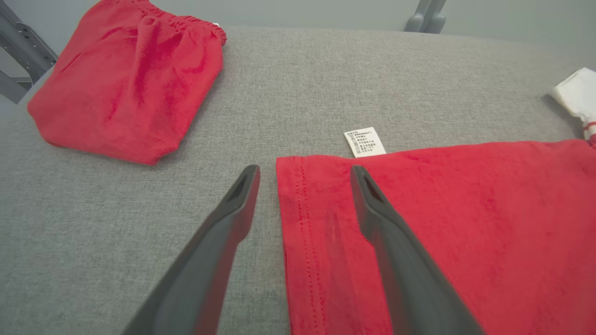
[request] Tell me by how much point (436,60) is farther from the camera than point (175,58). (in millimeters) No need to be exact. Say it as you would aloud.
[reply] Forty-four millimetres
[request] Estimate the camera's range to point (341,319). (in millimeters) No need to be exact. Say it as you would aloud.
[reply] One hundred nineteen millimetres
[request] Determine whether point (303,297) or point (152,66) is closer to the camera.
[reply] Point (303,297)
